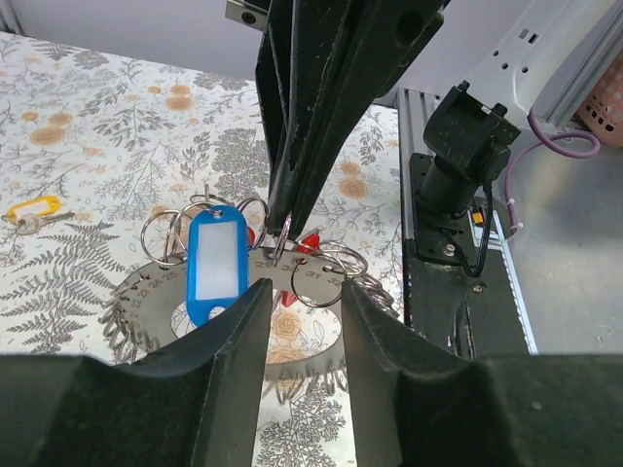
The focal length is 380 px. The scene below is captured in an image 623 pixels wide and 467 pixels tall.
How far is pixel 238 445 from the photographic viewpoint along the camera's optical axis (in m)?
0.084

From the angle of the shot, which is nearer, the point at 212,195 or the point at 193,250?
the point at 193,250

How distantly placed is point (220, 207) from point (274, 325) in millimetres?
230

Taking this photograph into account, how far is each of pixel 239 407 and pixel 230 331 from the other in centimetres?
1.8

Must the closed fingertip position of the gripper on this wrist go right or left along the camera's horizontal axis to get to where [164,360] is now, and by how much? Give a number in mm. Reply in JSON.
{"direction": "left", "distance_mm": 25}

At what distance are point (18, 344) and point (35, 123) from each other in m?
0.335

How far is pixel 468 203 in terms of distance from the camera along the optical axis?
0.469 m

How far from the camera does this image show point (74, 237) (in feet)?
1.278

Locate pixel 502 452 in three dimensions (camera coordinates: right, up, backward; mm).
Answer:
(16, -18, -32)

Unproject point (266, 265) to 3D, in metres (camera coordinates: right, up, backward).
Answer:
(-0.019, -0.010, -0.148)

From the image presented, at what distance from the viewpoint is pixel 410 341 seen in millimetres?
87

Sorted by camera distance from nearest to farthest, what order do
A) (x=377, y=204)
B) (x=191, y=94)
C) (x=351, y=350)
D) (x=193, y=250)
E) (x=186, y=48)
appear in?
(x=351, y=350), (x=193, y=250), (x=377, y=204), (x=191, y=94), (x=186, y=48)

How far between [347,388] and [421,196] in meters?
0.265

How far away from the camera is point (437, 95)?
71.6cm

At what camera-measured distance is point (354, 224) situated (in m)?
0.459

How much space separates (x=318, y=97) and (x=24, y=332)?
13.48 inches

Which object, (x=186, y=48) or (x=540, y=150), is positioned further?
(x=186, y=48)

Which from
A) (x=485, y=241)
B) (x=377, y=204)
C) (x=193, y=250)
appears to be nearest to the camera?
(x=193, y=250)

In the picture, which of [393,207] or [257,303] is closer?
[257,303]

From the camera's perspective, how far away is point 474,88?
0.375 metres

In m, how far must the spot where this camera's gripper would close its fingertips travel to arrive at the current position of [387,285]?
0.271

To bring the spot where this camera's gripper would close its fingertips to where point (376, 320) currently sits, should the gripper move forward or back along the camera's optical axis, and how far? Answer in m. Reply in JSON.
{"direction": "back", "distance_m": 0.048}

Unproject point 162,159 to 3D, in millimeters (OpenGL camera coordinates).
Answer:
(-197, 103, -490)

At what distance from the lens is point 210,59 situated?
692mm

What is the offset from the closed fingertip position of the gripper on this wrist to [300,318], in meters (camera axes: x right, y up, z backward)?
(-0.009, -0.058, -0.215)

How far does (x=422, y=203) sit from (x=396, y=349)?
1.397ft

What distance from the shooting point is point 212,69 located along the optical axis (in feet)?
2.305
